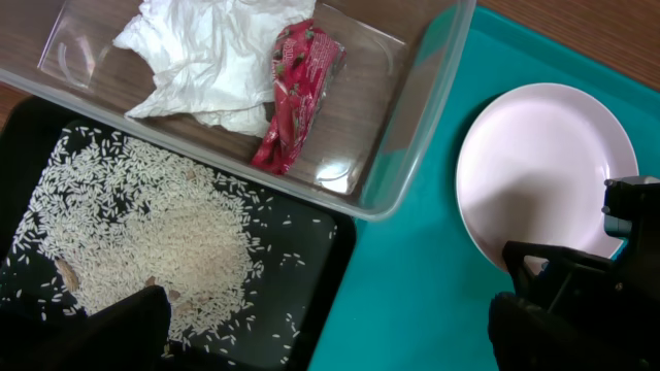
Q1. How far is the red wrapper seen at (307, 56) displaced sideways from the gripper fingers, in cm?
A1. 1.8 cm to the left.

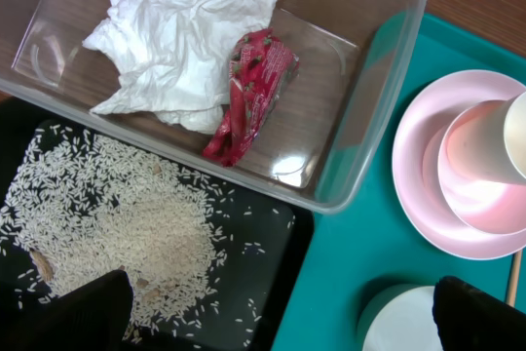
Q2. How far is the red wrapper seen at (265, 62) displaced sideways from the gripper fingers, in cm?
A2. 1.5 cm to the left.

